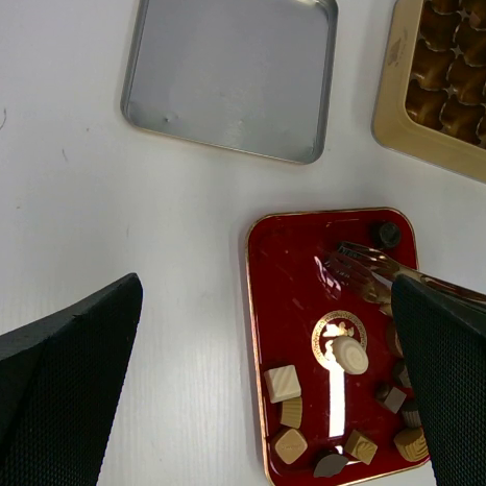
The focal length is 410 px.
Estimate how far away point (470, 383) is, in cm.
9.3
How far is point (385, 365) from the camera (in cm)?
38.8
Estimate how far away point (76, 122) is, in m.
0.342
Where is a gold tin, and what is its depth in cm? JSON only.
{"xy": [478, 84], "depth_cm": 40.0}
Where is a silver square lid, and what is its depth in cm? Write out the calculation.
Pixel: (233, 64)
Endpoints: (131, 45), (330, 79)
Size in the image = √((330 - 131)² + (79 - 45)²) = 202 px
Real size ≈ 18.9 cm
Depth = focal length · real size / size in the image = 410 · 18.9 / 202 = 38.4 cm
